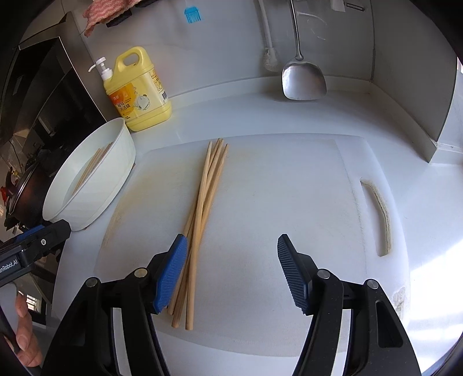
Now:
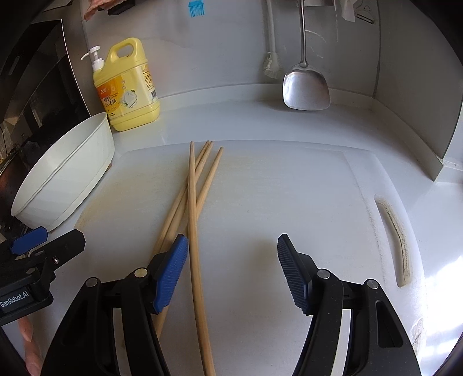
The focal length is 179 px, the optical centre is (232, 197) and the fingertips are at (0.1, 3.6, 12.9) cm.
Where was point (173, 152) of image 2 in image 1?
[190, 149]
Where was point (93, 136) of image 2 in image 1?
[117, 141]
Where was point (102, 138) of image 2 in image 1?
[125, 141]
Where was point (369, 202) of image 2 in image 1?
[354, 184]
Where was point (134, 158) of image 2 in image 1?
[157, 156]
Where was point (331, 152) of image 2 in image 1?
[325, 140]
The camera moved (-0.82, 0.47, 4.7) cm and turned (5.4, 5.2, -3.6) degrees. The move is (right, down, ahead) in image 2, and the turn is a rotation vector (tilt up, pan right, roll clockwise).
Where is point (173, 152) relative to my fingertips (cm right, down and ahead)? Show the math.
Match in image 1: (190, 149)
Lens distortion: small
With the camera's turn undone = (190, 149) rotated by (-5.4, -5.2, 3.6) degrees = (176, 163)
Disparity in y = 163 - 152 = 11 px
Pixels from centre = 163 - 197 = -34 px
Depth = (focal length × move down - pixels from centre × move ahead) / disparity = (179 × 0.47 - (-34) × 4.7) / 11 = (84.13 - (-159.8)) / 11 = 243.93 / 11 = 22.2 cm
Right of the camera ≈ -7.9 cm
Down from the camera ≈ -6.0 cm
Offset = (right, down, depth) - fingertips = (-7.9, -6.0, 22.2) - (0.1, 3.6, 12.9) = (-8.0, -9.6, 9.3) cm
Is that point where the fingertips would close? no
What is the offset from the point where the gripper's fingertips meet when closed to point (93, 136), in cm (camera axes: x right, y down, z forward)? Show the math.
Match in image 1: (117, 141)
Lens distortion: too large to triangulate
Depth ≈ 19.0 cm
Right of the camera ≈ -20.5 cm
Down from the camera ≈ -9.0 cm
Offset = (right, down, depth) - fingertips = (-20.5, -9.0, 19.0) - (0.1, 3.6, 12.9) = (-20.6, -12.6, 6.1) cm
Is that point where the fingertips would close? no
